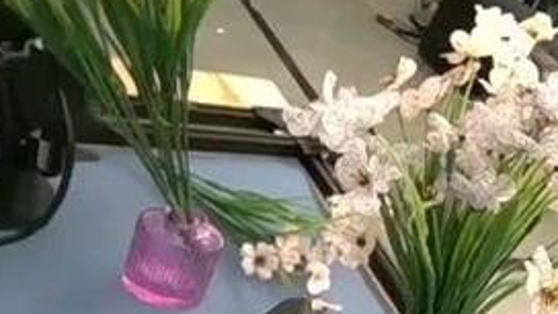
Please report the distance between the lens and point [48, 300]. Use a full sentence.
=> Point [48, 300] has a depth from the camera of 20.8 inches.
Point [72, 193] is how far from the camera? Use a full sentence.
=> The camera depth at point [72, 193] is 25.3 inches.
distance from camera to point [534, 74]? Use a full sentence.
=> Point [534, 74] has a depth from the camera of 11.9 inches.
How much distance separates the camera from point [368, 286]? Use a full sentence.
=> From where the picture was taken, point [368, 286] is about 26.0 inches away.
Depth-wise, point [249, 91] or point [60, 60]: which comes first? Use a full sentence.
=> Comparing point [249, 91] and point [60, 60], the smaller distance from the camera belongs to point [60, 60].
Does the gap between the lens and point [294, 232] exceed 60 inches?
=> No.
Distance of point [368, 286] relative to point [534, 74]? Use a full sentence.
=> The distance separating point [534, 74] and point [368, 286] is roughly 15.6 inches.
